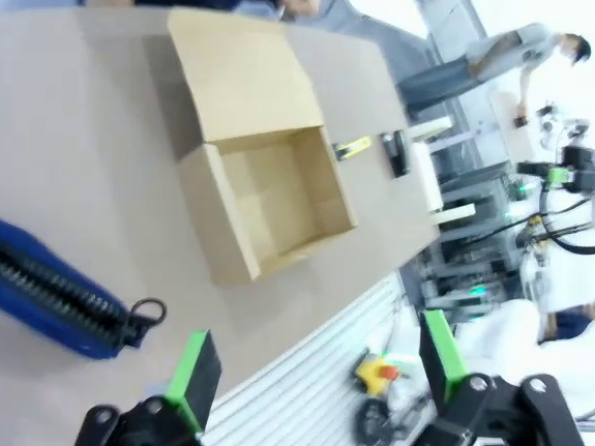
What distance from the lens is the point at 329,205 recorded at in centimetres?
65.3

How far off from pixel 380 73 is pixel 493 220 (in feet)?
5.774

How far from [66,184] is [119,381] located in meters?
0.242

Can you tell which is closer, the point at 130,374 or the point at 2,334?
the point at 2,334

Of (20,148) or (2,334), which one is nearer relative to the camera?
(2,334)

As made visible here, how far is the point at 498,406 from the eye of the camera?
0.277 ft

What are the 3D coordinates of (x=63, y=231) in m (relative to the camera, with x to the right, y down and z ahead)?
(-0.272, 0.010, 0.377)

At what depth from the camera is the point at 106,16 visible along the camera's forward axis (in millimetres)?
443

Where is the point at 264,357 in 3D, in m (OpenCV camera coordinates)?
(-0.052, 0.206, 0.549)

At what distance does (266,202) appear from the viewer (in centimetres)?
60.7

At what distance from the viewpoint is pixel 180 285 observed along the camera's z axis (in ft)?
1.559

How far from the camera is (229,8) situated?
0.661 metres

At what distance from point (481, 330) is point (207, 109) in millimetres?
802

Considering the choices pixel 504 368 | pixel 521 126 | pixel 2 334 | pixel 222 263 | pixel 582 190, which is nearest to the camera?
pixel 2 334

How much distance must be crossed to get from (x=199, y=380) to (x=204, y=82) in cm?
41.7

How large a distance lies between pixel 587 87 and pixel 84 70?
4109 millimetres

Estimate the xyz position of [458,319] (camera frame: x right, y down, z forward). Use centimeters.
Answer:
(94.4, 56.7, 201.2)

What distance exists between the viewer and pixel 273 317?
576 mm

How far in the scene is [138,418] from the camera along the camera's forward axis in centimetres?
9.2

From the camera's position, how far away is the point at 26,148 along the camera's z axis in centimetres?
35.4

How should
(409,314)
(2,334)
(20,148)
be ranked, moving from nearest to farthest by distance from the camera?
(2,334) < (20,148) < (409,314)

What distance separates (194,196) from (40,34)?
1.049 feet

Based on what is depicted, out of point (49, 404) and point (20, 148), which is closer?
point (49, 404)
